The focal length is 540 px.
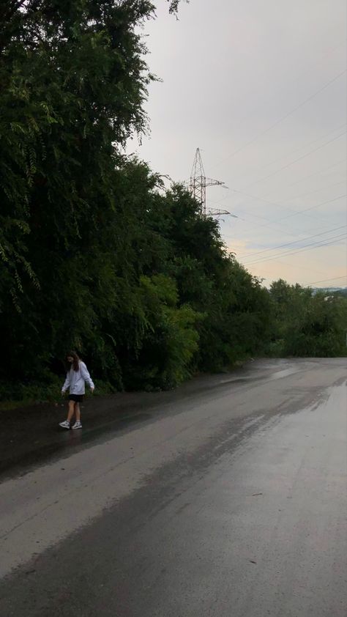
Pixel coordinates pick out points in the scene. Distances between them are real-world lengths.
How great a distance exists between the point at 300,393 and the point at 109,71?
1071 centimetres

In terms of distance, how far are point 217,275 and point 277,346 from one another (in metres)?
28.2

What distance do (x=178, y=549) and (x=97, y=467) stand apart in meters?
2.92

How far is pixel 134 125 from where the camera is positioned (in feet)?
40.3

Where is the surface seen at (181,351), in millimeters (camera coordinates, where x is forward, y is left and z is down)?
(20047, -286, 1596)

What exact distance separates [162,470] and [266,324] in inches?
1259

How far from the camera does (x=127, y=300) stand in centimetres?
1547

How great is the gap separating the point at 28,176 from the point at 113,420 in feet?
17.4

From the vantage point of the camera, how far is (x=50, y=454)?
26.5 ft

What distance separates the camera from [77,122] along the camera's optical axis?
33.8 ft

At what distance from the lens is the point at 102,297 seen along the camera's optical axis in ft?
44.4

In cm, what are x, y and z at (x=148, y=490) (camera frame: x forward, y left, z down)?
(627, 29, 212)

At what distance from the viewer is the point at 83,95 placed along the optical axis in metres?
10.4

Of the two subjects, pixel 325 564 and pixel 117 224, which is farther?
pixel 117 224

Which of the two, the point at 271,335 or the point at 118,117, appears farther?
the point at 271,335

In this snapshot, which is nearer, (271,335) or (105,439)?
(105,439)

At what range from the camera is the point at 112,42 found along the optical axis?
12.6 metres

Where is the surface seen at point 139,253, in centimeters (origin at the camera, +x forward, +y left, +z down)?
(1767, 112, -182)

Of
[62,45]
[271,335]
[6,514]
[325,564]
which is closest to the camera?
[325,564]

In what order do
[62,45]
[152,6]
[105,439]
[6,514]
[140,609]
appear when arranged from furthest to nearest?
[152,6] > [62,45] > [105,439] > [6,514] > [140,609]

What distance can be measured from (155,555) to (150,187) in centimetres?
1639

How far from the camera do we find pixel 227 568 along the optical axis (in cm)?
420

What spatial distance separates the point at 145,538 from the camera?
481 centimetres
